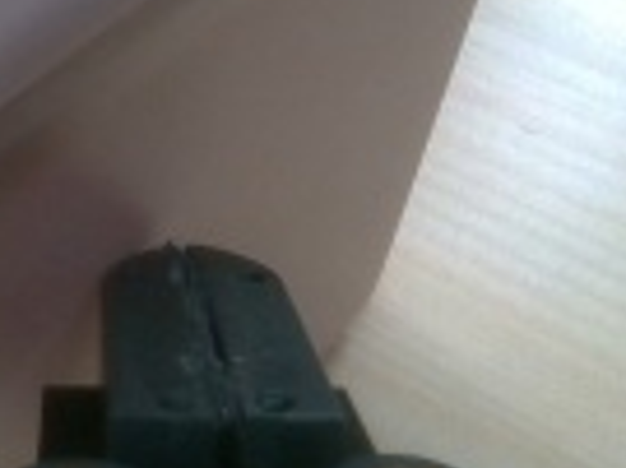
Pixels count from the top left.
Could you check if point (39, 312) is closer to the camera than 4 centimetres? no
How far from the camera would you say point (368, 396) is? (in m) about 0.20 metres
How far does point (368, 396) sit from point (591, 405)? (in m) about 0.04 metres
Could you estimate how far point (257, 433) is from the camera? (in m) about 0.08 metres
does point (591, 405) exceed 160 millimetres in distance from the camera yes
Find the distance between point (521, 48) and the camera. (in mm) about 284 millimetres
